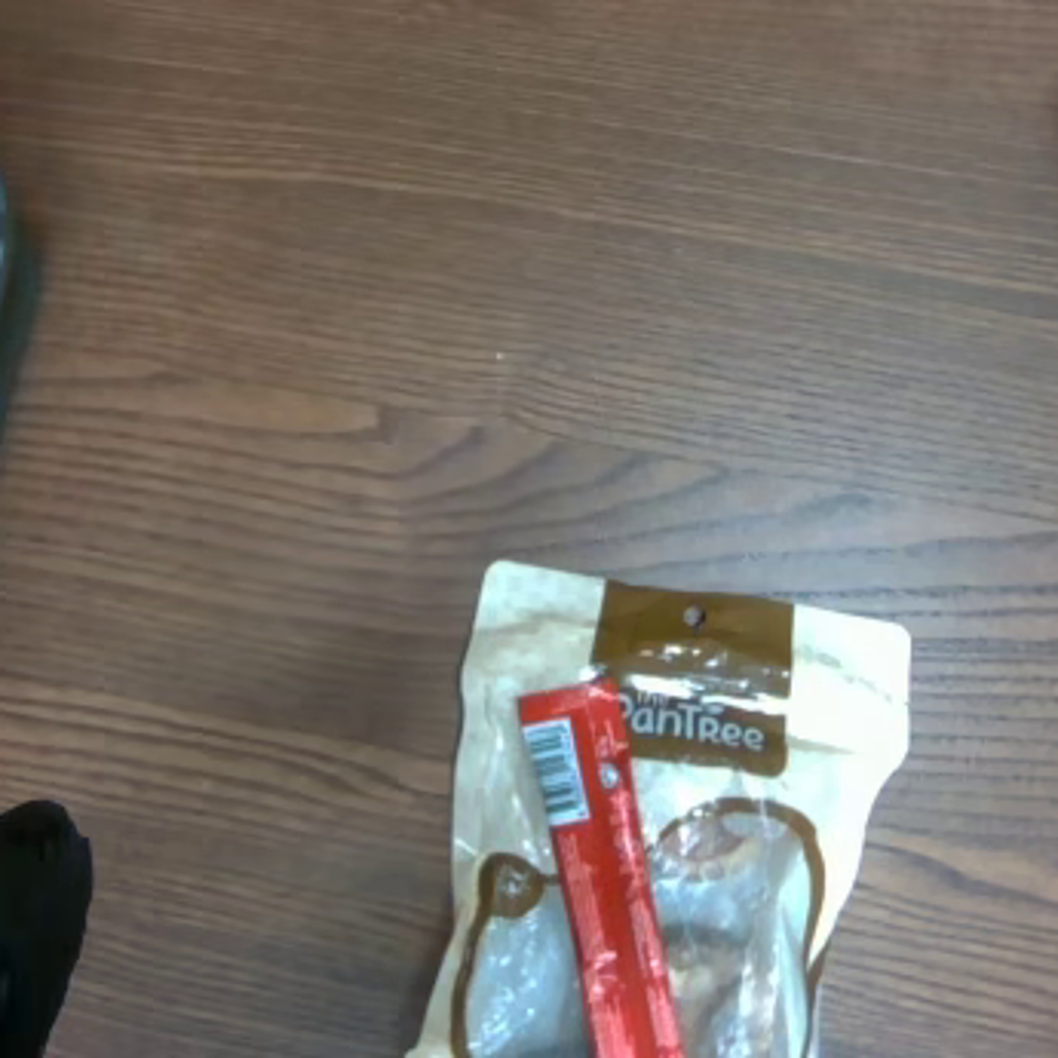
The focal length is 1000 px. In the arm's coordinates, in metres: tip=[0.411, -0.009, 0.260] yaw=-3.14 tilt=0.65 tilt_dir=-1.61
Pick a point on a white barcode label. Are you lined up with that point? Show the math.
White barcode label: pixel (550, 737)
Going straight down, the gripper lands at: (570, 753)
Gap right in the picture ≈ -0.006 m
Gap up in the picture ≈ 0.005 m
Picture right, in the arm's axes = (cos(yaw), sin(yaw)) = (cos(-3.14), sin(-3.14)) = (-1.000, -0.002)
Picture up, in the arm's axes = (-sin(yaw), cos(yaw)) = (0.002, -1.000)
Move = gap right × picture right + gap up × picture up = -0.006 × (-1.000, -0.002) + 0.005 × (0.002, -1.000) = (0.006, -0.005) m
Target = tip + move = (0.411, -0.009) + (0.006, -0.005) = (0.417, -0.014) m
Length of the move = √(0.006² + (-0.005)²) = 0.008 m
Lined up (within 0.02 m)? 0.008 < 0.02, so yes
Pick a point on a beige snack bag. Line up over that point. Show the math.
Beige snack bag: pixel (762, 679)
Going straight down, the gripper lands at: (570, 753)
Gap right in the picture ≈ 0.067 m
Gap up in the picture ≈ 0.026 m
Picture right, in the arm's axes = (cos(yaw), sin(yaw)) = (cos(-3.14), sin(-3.14)) = (-1.000, -0.002)
Picture up, in the arm's axes = (-sin(yaw), cos(yaw)) = (0.002, -1.000)
Move = gap right × picture right + gap up × picture up = 0.067 × (-1.000, -0.002) + 0.026 × (0.002, -1.000) = (-0.067, -0.026) m
Target = tip + move = (0.411, -0.009) + (-0.067, -0.026) = (0.344, -0.035) m
Length of the move = √((-0.067)² + (-0.026)²) = 0.072 m
Lined up before moving (within 0.02 m)? 0.072 ≥ 0.02, so no
